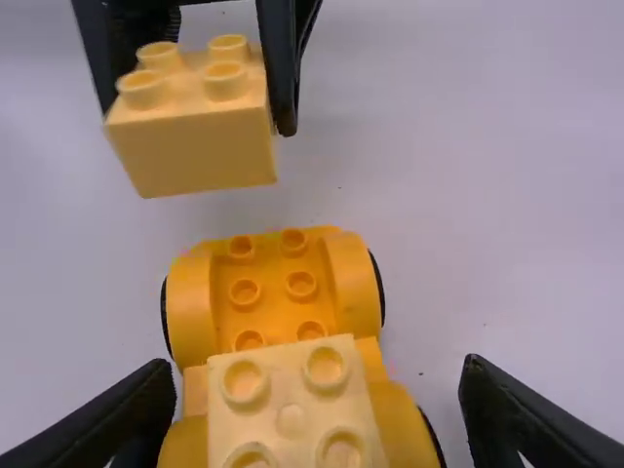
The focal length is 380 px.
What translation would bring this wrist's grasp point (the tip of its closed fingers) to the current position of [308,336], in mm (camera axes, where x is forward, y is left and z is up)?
(6, 2, 9)

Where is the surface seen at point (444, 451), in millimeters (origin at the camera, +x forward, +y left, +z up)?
(106, -37, -60)

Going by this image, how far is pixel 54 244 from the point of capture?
15.1cm

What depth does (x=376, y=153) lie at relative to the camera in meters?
0.188

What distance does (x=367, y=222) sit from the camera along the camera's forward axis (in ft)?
0.522

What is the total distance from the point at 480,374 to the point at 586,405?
5.8cm

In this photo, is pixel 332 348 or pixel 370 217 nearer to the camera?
pixel 332 348

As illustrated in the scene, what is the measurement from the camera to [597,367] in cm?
12.1

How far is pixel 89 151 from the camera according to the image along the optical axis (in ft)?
0.616

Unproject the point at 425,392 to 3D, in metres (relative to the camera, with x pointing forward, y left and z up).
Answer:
(0.116, -0.034, -0.047)

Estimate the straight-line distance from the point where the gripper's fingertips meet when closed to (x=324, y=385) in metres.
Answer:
0.023

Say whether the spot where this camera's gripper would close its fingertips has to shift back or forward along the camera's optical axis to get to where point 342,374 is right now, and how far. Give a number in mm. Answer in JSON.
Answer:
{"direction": "back", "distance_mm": 20}

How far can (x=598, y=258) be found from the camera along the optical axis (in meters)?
0.148

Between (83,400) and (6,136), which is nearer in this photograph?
(83,400)

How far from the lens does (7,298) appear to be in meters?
0.135

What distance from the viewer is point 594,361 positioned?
12.2 centimetres

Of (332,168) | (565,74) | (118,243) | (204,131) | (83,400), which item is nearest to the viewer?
(204,131)

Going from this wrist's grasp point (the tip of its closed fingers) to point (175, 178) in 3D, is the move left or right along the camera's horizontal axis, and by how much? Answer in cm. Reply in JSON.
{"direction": "left", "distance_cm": 3.0}

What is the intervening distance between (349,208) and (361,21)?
19.4cm

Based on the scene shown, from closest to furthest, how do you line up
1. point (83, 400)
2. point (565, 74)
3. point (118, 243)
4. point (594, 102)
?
point (83, 400), point (118, 243), point (594, 102), point (565, 74)

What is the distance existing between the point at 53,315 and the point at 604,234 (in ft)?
0.702

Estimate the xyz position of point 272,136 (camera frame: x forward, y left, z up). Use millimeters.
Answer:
(82, 9, 22)

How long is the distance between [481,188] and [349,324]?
10.9 cm

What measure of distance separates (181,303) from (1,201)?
0.422ft

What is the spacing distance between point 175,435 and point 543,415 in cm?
6.8

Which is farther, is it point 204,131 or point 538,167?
point 538,167

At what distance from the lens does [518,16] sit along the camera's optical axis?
29.6cm
